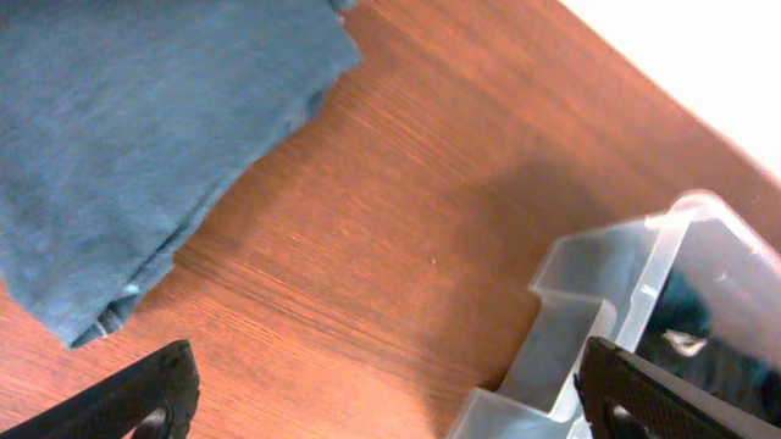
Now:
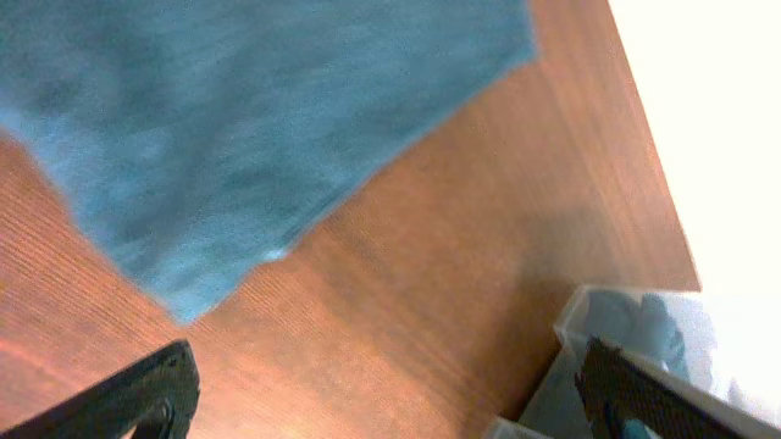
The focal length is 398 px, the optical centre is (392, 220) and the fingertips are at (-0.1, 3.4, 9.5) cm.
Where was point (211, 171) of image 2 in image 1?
[66, 247]
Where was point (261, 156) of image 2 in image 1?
[99, 227]
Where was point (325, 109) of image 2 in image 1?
[141, 180]
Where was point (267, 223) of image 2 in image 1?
[111, 270]
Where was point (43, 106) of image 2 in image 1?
out of view
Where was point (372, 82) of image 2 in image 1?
[174, 147]
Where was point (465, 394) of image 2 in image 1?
[424, 370]
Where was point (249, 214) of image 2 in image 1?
[96, 267]
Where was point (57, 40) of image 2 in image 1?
out of view
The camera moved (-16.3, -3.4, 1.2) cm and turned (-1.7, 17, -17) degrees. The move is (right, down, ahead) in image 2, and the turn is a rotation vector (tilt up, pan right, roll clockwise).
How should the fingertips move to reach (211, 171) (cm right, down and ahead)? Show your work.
Same point in image 1: (66, 247)
Lens distortion: small
With the camera's turn undone = (66, 247) rotated by (1.7, -17, 17) degrees = (-193, 87)
Shift in x = -193 - 211 = -404 px
Pixels from centre = -193 - 392 = -585 px
Depth = (focal length * move right - pixels from centre * move ahead) / shift = (398 * (-16.3) - (-585) * 1.2) / (-404) = (-6487.4 - (-702)) / (-404) = -5785.4 / (-404) = 14.3 cm
Right of the camera = (x - centre x) * depth / focal length = (211 - 392) * 14.3 / 398 = -6.5 cm
Down from the camera = (y - centre y) * depth / focal length = (171 - 220) * 14.3 / 398 = -1.8 cm
Offset = (right, down, depth) - fingertips = (-6.5, -1.8, 14.3) - (-0.1, 3.4, 9.5) = (-6.4, -5.2, 4.8) cm
Would the fingertips close on that exact spot? no
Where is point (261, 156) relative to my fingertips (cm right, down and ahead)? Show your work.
Same point in image 1: (99, 227)
Lens distortion: small
With the camera's turn undone = (99, 227) rotated by (1.7, -17, 17) degrees = (-124, 78)
Shift in x = -124 - 261 = -385 px
Pixels from centre = -124 - 392 = -516 px
Depth = (focal length * move right - pixels from centre * move ahead) / shift = (398 * (-16.3) - (-516) * 1.2) / (-385) = (-6487.4 - (-619.2)) / (-385) = -5868.2 / (-385) = 15.2 cm
Right of the camera = (x - centre x) * depth / focal length = (261 - 392) * 15.2 / 398 = -5.0 cm
Down from the camera = (y - centre y) * depth / focal length = (156 - 220) * 15.2 / 398 = -2.4 cm
Offset = (right, down, depth) - fingertips = (-5.0, -2.4, 15.2) - (-0.1, 3.4, 9.5) = (-4.9, -5.8, 5.7) cm
Would the fingertips close on that exact spot? no
